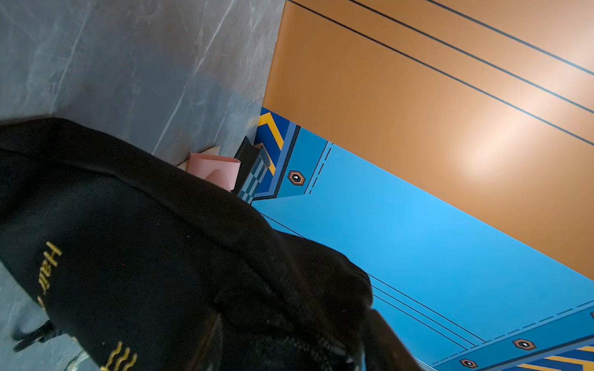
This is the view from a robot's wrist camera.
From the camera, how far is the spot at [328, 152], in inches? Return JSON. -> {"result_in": 23.6}
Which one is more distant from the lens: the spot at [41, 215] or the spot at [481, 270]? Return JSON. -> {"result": "spot at [481, 270]"}
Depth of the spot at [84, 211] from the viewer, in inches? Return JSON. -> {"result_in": 5.9}
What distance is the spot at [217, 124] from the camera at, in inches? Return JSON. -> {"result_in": 14.9}
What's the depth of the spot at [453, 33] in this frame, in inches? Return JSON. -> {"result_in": 15.3}
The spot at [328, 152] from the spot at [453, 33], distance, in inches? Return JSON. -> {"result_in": 11.7}
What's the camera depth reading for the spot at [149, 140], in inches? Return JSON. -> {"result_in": 10.2}
